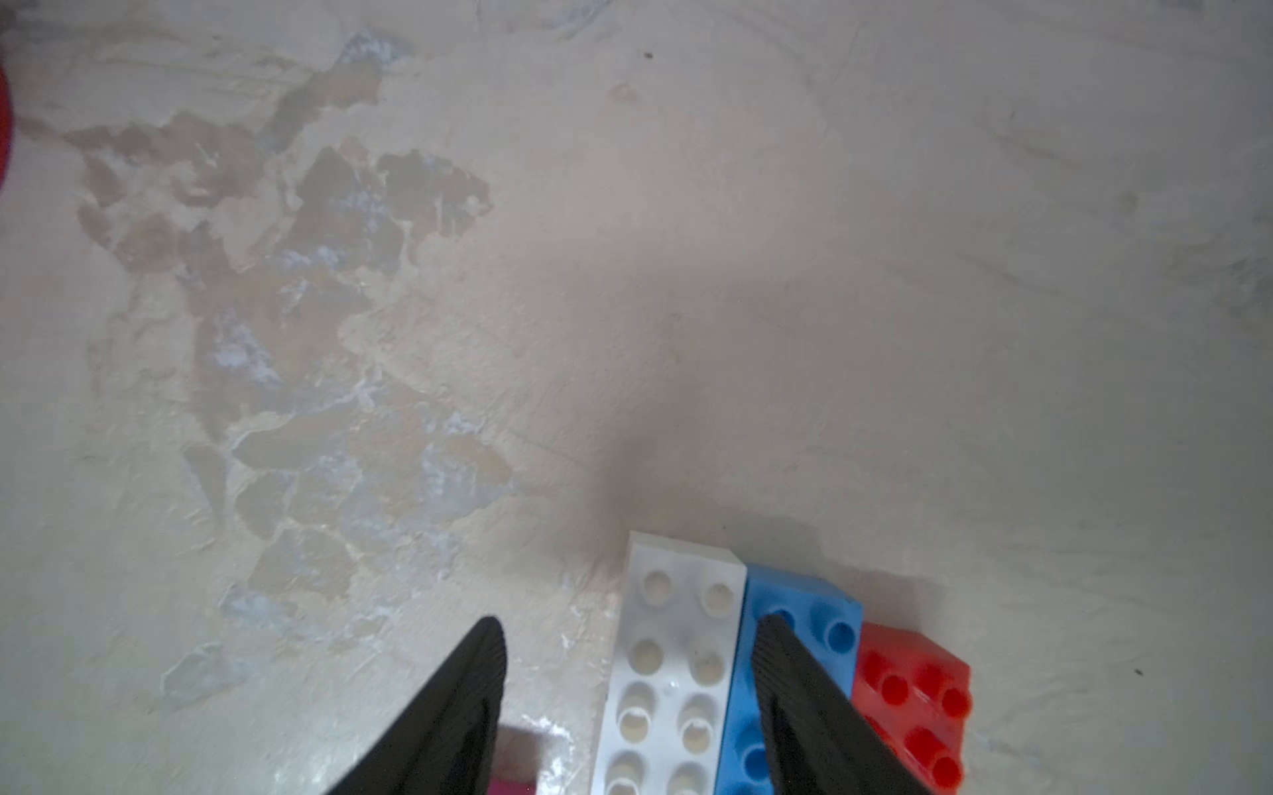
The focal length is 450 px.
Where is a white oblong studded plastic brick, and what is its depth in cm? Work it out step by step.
Pixel: (687, 581)
Endpoints: (612, 663), (729, 681)
Span in pixels = √((729 - 612)² + (681 - 663)²) = 118 px
True span ≈ 3.2 cm
Depth = focal length · true span / span in pixels = 450 · 3.2 / 118 = 12.2 cm
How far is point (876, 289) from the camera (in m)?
0.15
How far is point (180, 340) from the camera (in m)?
0.14
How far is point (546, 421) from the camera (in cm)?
14.3
